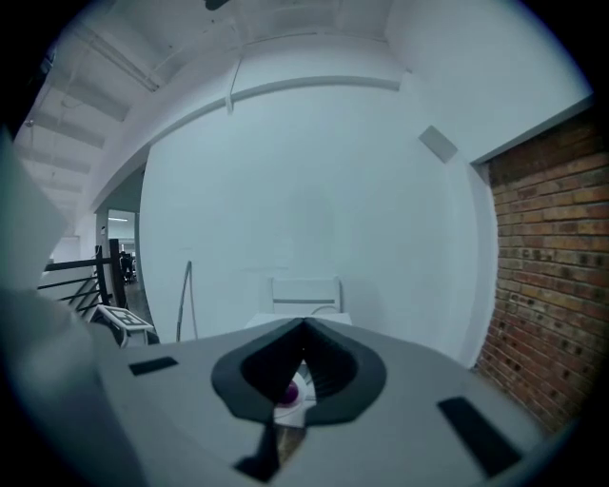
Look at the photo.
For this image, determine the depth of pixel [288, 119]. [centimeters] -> 69.9 centimeters
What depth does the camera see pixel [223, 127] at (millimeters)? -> 745 millimeters
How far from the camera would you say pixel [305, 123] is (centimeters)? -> 68.9 centimeters
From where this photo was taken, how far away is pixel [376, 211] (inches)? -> 26.1 inches
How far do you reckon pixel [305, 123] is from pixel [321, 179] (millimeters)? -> 385 millimeters
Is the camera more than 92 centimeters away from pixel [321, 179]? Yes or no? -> No
